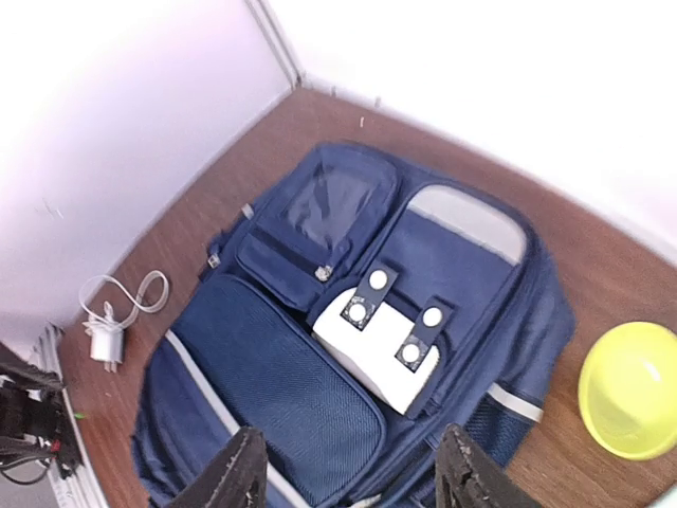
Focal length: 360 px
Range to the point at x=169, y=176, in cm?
Approximately 59.3 cm.
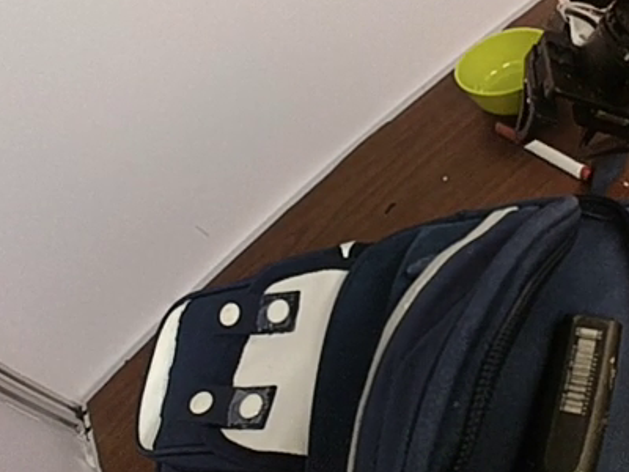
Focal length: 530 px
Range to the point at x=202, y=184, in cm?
Approximately 58.5 cm.
